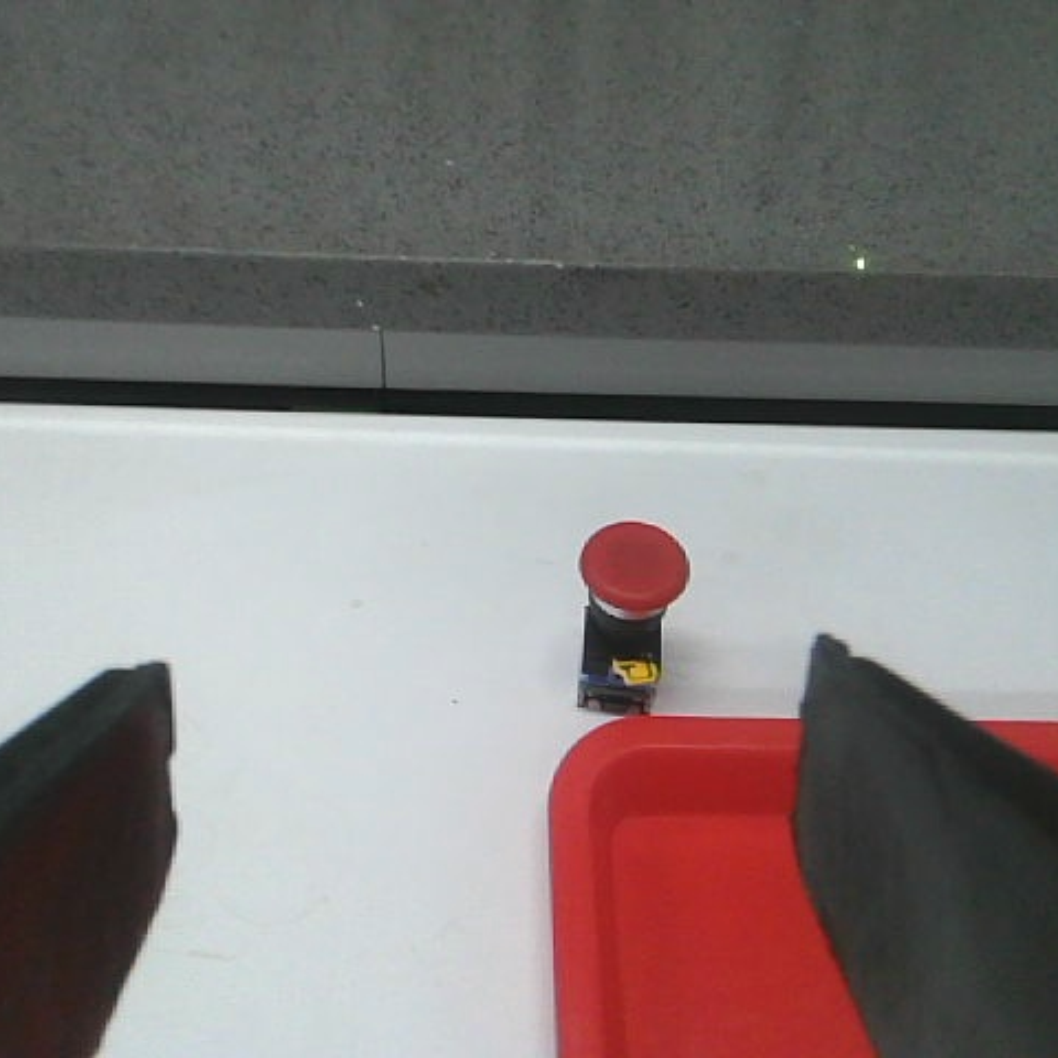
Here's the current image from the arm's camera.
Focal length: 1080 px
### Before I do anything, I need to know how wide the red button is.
Approximately 3.8 centimetres

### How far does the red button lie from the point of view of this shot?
Approximately 37.9 centimetres

